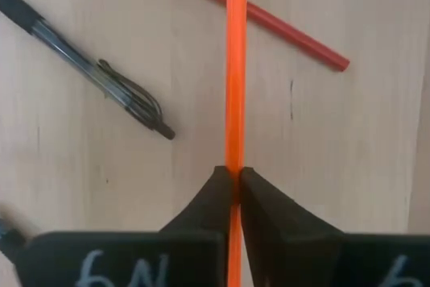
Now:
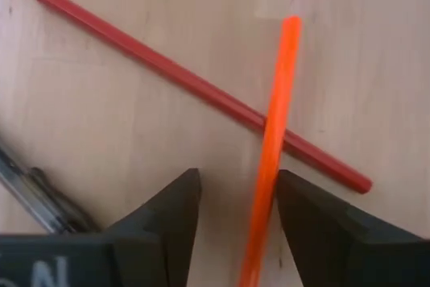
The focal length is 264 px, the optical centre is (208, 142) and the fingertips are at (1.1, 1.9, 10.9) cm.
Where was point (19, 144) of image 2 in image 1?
[83, 42]
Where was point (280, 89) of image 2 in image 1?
out of view
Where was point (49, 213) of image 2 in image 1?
[120, 91]
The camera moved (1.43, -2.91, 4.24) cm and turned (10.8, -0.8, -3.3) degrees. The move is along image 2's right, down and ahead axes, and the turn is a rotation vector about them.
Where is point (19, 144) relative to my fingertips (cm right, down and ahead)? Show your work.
In image 1: (83, 42)
Lens distortion: small
With the camera's turn undone = (83, 42) rotated by (-10.8, 0.8, 3.3) degrees = (98, 90)
Parallax in x = 98 - 19 = 79 px
Pixels from centre = 98 - 208 = -110 px
Depth = (focal length * move right - pixels from centre * move ahead) / parallax = (264 * 1.43 - (-110) * 4.24) / 79 = (377.52 - (-466.4)) / 79 = 843.92 / 79 = 10.7 cm
Right of the camera = (x - centre x) * depth / focal length = (19 - 208) * 10.7 / 264 = -7.7 cm
Down from the camera = (y - centre y) * depth / focal length = (144 - 142) * 10.7 / 264 = 0.1 cm
From the fingertips = (right, down, depth) - fingertips = (-7.7, 0.1, 10.7) - (1.1, 1.9, 10.9) = (-8.8, -1.8, -0.2) cm
Between the fingers? no
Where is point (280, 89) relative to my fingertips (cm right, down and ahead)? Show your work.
In image 1: out of view, so can't triangulate
Depth by eye ~ 10.2 cm
Right of the camera = (x - centre x) * depth / focal length = (280 - 208) * 10.2 / 264 = 2.8 cm
Down from the camera = (y - centre y) * depth / focal length = (89 - 142) * 10.2 / 264 = -2.0 cm
From the fingertips = (right, down, depth) - fingertips = (2.8, -2.0, 10.2) - (1.1, 1.9, 10.9) = (1.7, -3.9, -0.7) cm
Between the fingers? no
